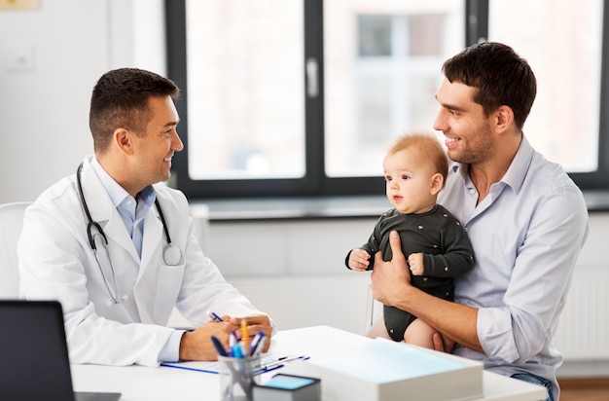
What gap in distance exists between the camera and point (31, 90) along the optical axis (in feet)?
10.6

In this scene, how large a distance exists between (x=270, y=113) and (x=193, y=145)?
1.22ft

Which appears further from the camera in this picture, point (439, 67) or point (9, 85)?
point (439, 67)

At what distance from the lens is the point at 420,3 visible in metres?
3.82

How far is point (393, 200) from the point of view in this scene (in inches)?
80.7

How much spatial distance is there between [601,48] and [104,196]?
8.78 ft

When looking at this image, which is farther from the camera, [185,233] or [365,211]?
[365,211]

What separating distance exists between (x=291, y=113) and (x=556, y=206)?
2.09 m

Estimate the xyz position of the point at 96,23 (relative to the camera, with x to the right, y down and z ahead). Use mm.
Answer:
(-765, -650, 3221)

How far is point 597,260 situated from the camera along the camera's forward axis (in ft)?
11.6

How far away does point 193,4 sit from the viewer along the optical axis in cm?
379

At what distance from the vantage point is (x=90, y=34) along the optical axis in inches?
127

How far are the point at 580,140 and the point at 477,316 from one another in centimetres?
229

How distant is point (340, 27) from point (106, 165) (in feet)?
6.50

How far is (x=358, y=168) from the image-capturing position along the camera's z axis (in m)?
3.93

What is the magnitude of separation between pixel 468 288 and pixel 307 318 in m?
1.46

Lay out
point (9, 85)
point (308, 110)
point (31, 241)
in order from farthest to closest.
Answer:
point (308, 110) > point (9, 85) > point (31, 241)

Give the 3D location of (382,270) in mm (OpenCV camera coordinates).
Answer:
(181, 160, 2016)

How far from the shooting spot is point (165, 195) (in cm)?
220

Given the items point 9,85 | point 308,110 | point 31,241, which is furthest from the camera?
point 308,110

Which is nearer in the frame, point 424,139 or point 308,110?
point 424,139

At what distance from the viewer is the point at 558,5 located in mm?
3859

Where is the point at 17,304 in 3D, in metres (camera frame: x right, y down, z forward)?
(-0.41, 0.15, 1.24)
